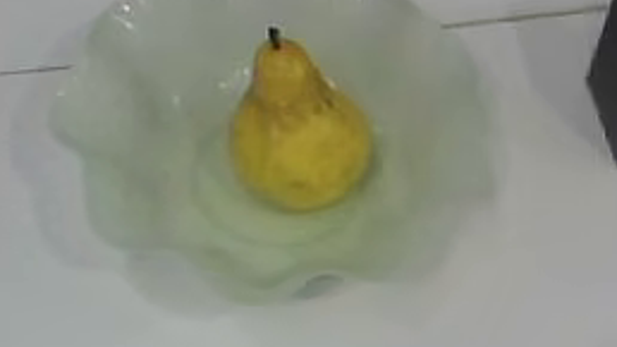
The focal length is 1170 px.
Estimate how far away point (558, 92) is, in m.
0.702
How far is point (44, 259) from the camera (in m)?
0.605
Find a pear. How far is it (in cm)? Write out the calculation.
Position in the image: (302, 142)
Edge pixels: (248, 87), (345, 193)
Size in the image = √((345 − 248)² + (193 − 87)²) = 144 px
Real size ≈ 7.1 cm
Depth = focal length × real size ÷ size in the image = 1170 × 7.1 ÷ 144 = 57.7 cm
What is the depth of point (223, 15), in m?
0.650
